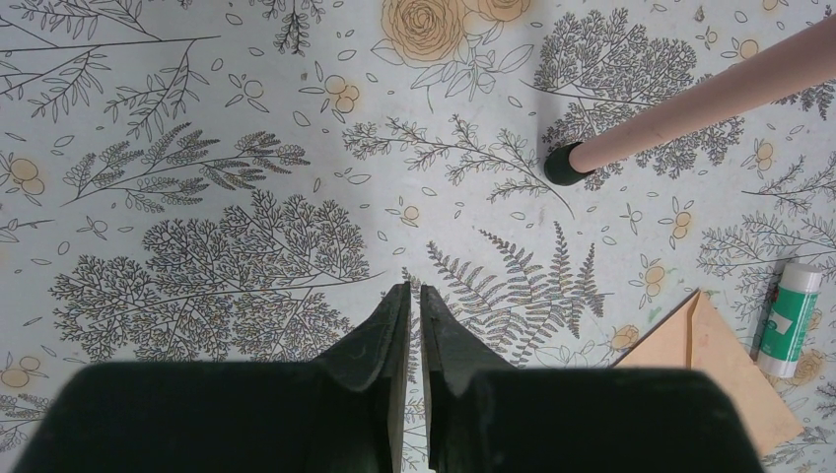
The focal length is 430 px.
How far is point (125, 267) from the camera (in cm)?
20.5
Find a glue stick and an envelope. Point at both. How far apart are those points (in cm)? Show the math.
Glue stick: pixel (797, 296), depth ≈ 26.1 cm
Envelope: pixel (695, 344), depth ≈ 26.8 cm
Gap across the image ≈ 6.7 cm
Depth gap = 26.8 - 26.1 = 0.7 cm
Total distance = √(gap across the image² + depth gap²) = √(6.7² + 0.7²) = 6.7 cm
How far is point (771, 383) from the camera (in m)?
0.300
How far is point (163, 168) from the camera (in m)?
0.195
